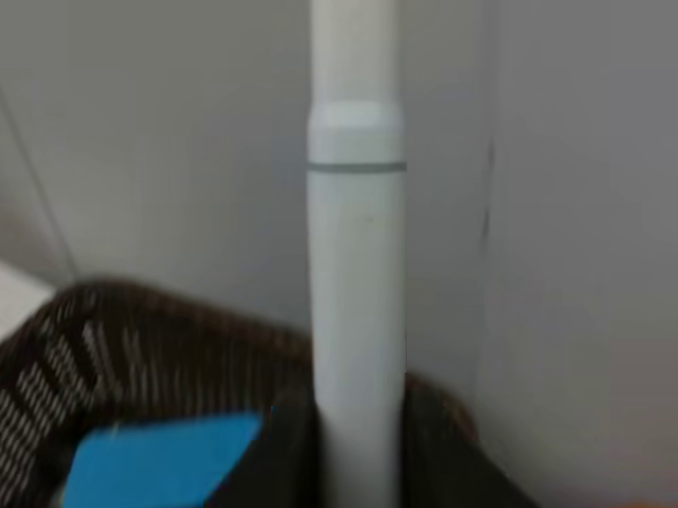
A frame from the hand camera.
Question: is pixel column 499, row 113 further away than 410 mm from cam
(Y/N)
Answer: N

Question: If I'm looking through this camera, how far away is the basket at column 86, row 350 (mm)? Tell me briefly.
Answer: 474 mm or so.

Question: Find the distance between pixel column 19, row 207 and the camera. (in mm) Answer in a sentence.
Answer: It's roughly 561 mm from the lens.

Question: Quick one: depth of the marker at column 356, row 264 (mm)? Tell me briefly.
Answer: About 85 mm from the camera.

